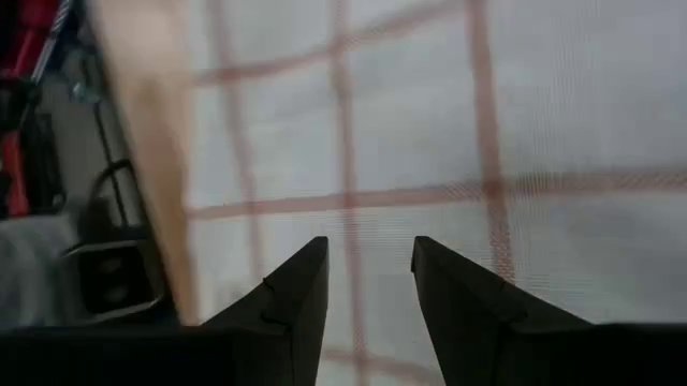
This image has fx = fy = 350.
the cloth seen at (466, 122) forward offset from the gripper tips along the approach axis (centimeters)	2
the cloth seen at (466, 122) L/R of the jaws	right
